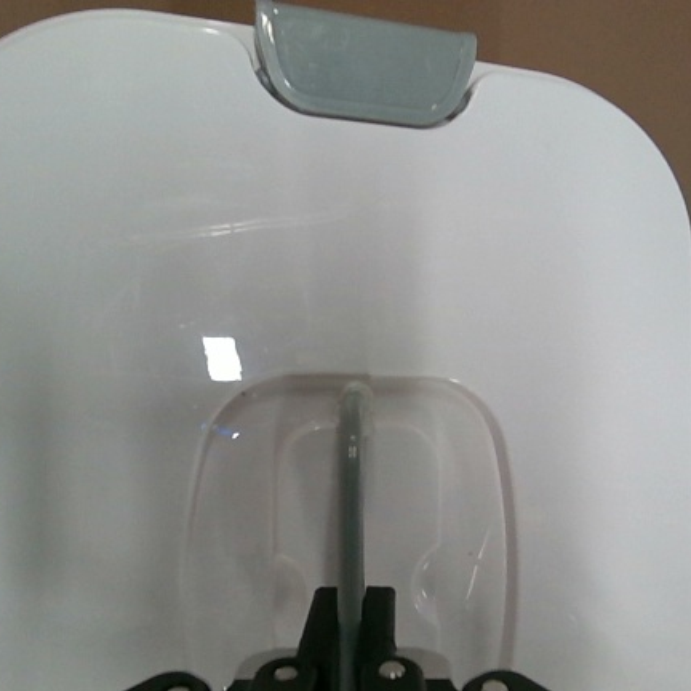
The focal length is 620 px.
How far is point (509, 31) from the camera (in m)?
0.465
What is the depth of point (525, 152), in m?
0.199
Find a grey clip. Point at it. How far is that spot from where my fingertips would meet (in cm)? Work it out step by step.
Where the fingertips would meet: at (351, 625), depth ≈ 16.4 cm
Grey clip: at (333, 64), depth ≈ 18.0 cm
Ahead = object depth - fingertip depth = 18.0 - 16.4 = 1.6 cm
Right of the fingertips ≈ -0.6 cm
Down from the fingertips ≈ -15.7 cm
Straight-line distance = √(ahead² + right² + down²) = √(1.6² + (-0.6)² + (-15.7)²) = 15.8 cm
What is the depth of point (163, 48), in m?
0.166
